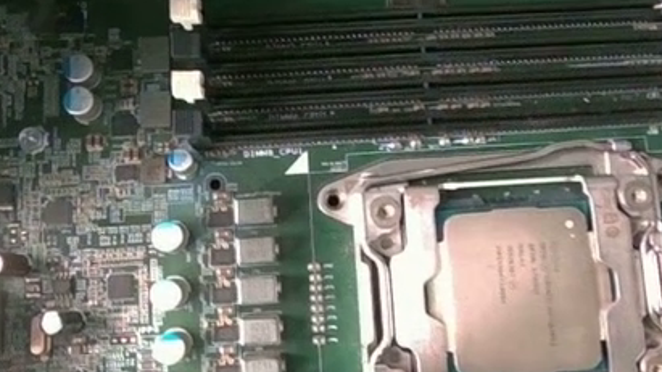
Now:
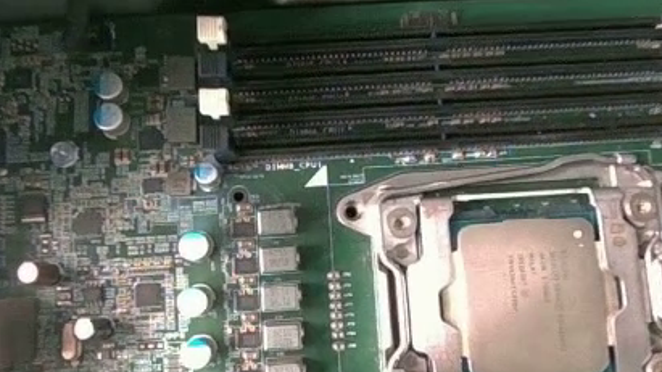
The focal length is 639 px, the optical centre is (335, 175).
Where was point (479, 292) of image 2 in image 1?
[465, 284]
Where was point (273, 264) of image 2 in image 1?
[250, 256]
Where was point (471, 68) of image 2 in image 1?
[459, 50]
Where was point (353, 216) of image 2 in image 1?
[335, 205]
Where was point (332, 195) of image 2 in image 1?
[313, 183]
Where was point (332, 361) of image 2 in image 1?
[312, 356]
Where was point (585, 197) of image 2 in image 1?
[578, 185]
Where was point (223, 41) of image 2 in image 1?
[197, 20]
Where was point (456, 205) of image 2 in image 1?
[443, 193]
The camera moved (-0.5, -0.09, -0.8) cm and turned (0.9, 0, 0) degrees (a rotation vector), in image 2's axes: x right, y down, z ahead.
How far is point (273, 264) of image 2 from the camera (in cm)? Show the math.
Match in image 1: (250, 256)
Lens distortion: small
With the camera's turn undone = (250, 256) rotated by (-0.9, 0, 0) degrees = (250, 266)
Parallax in x = 250 − 273 = -23 px
Pixels from centre = 250 − 335 = -85 px
Depth = (focal length × move right − pixels from centre × move ahead) / parallax = (639 × (-0.5) − (-85) × (-0.8)) / (-23) = (-319.5 − 68) / (-23) = -387.5 / (-23) = 16.8 cm
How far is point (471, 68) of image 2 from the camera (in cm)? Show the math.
Match in image 1: (459, 50)
Lens distortion: small
With the camera's turn undone = (459, 50) rotated by (-0.9, 0, 0) degrees = (459, 60)
Parallax in x = 459 − 471 = -12 px
Pixels from centre = 459 − 335 = 124 px
Depth = (focal length × move right − pixels from centre × move ahead) / parallax = (639 × (-0.5) − 124 × (-0.8)) / (-12) = (-319.5 − (-99.2)) / (-12) = -220.3 / (-12) = 18.4 cm
